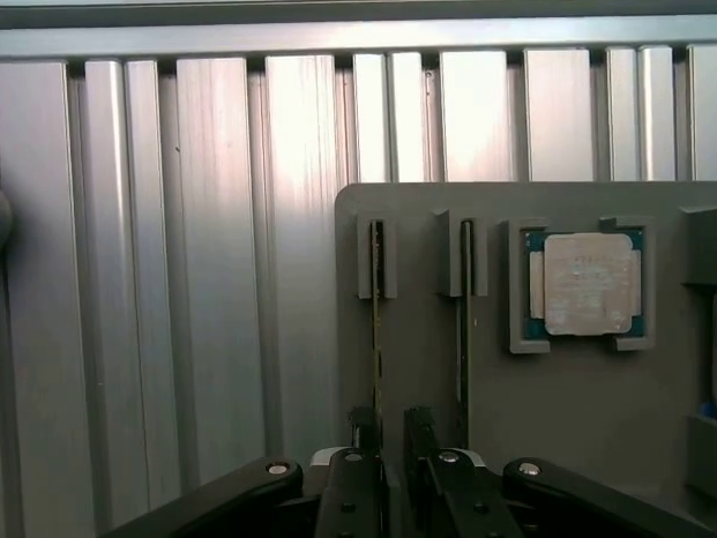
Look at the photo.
The spot at 694,97 lies at roughly 215 millimetres from the camera.
The range from the camera to the grey holder at 432,375 is 202 millimetres.
The square silver processor chip at 587,284 lies at roughly 190 millimetres from the camera.
A string stretched from the grey holder at 432,375 to the square silver processor chip at 587,284 would measure 76 millimetres.
